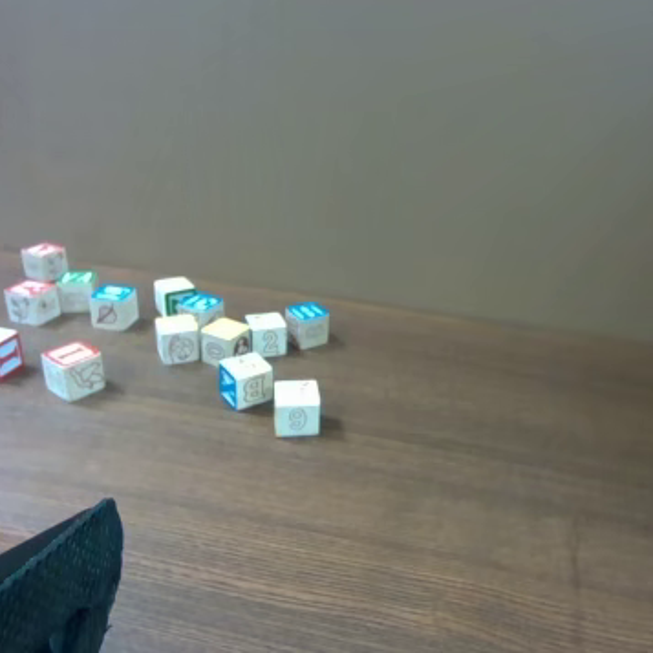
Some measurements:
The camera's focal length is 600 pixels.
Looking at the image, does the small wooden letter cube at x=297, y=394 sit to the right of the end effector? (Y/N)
N

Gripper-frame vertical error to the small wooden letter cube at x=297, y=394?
down by 14.8 cm

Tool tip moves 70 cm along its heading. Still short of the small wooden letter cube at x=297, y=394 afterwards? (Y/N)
N

